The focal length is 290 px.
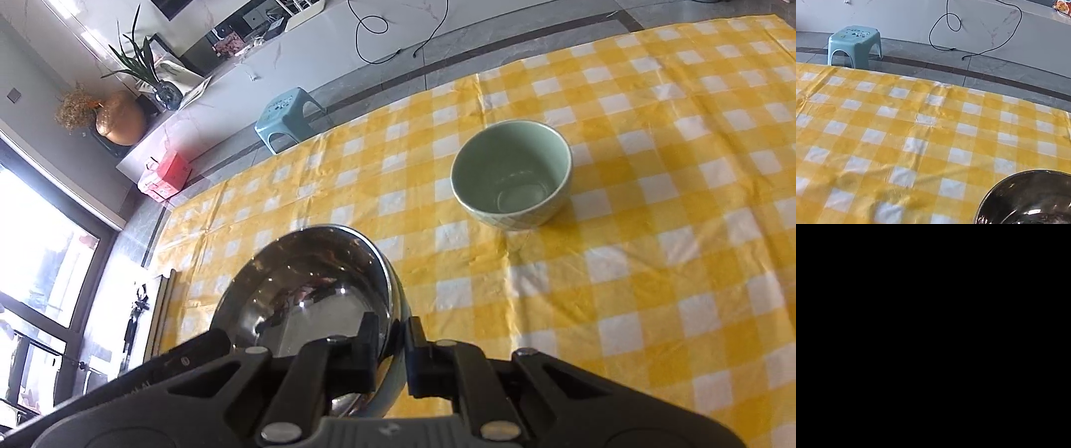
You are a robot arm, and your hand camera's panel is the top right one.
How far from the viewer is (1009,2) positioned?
4.540 feet

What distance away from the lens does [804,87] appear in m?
0.482

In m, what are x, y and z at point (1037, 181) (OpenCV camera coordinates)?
(0.068, 0.044, 0.177)

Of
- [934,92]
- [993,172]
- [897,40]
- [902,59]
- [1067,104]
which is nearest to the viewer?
[993,172]

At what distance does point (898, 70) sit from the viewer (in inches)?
52.13

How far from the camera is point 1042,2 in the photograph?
4.890 feet

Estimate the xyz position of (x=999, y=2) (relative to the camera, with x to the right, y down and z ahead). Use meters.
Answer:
(0.307, -0.553, 1.348)

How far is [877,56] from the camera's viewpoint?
136.1 cm

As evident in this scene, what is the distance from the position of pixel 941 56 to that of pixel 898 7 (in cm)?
35.2

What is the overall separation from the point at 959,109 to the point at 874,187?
0.195 meters

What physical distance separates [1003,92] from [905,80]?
825 mm

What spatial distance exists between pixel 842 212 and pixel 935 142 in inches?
6.32

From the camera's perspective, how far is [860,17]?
1.507 metres

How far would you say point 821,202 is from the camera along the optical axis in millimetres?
306

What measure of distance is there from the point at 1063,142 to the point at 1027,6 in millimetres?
1172

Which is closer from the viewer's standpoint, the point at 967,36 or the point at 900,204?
the point at 900,204

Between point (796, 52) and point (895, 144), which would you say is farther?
point (796, 52)

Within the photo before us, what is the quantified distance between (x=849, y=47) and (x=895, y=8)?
1.289 ft

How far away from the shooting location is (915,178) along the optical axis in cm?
34.7

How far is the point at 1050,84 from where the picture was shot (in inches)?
54.18

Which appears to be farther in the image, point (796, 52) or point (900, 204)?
point (796, 52)

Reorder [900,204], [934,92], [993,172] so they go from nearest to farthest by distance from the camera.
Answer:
1. [900,204]
2. [993,172]
3. [934,92]

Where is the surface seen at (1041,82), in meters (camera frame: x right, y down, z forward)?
(0.531, -0.162, 1.381)
